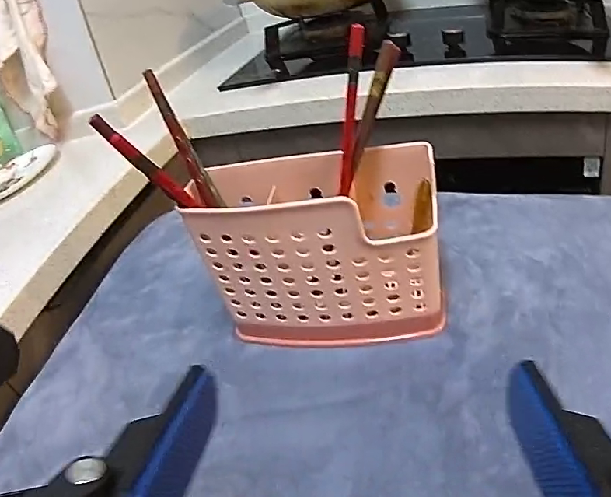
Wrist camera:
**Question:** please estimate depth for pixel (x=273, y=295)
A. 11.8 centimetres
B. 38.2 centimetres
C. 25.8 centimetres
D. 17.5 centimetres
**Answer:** B

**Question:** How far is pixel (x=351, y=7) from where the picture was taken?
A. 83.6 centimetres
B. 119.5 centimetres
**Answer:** A

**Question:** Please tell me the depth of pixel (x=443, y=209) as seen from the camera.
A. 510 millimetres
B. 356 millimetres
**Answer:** A

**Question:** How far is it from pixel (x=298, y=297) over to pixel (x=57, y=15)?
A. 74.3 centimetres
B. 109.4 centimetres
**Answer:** A

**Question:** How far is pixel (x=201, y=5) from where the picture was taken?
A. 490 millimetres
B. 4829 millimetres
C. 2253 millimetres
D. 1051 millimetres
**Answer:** D

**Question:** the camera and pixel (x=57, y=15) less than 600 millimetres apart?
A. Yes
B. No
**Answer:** B

